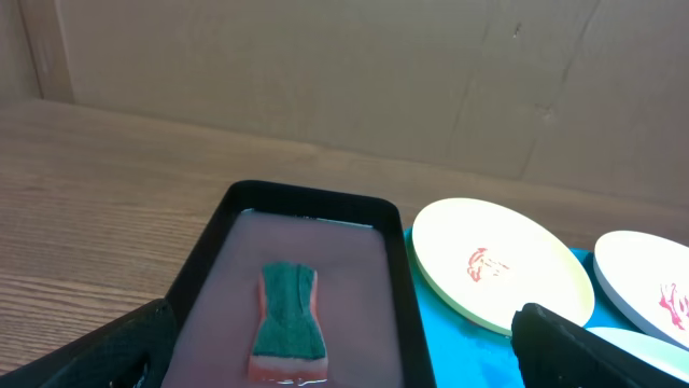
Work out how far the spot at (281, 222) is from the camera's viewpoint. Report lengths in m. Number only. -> 0.392
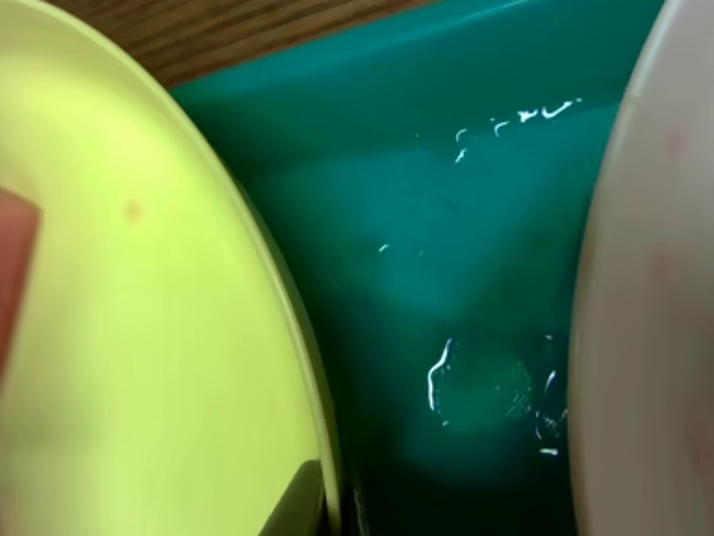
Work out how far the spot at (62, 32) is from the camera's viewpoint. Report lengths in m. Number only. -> 0.111
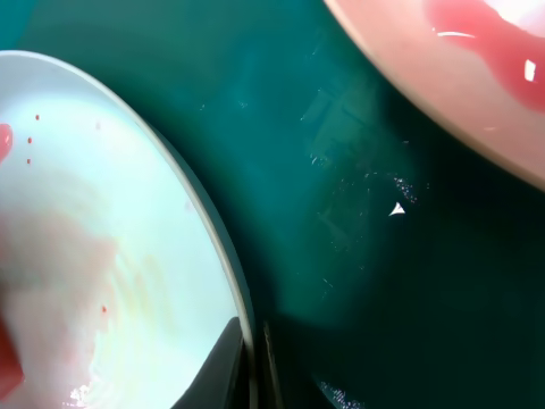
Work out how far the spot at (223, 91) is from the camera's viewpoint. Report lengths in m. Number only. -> 0.103
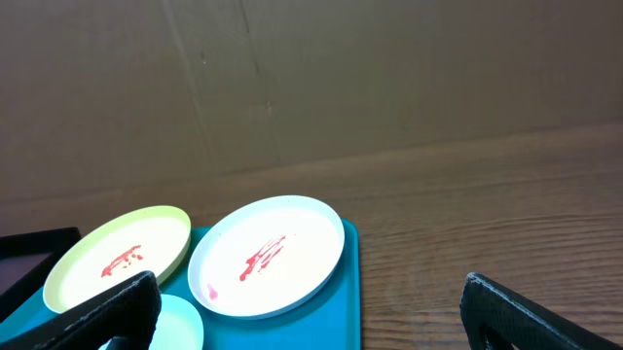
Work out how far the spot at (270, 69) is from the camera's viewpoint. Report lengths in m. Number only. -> 0.577
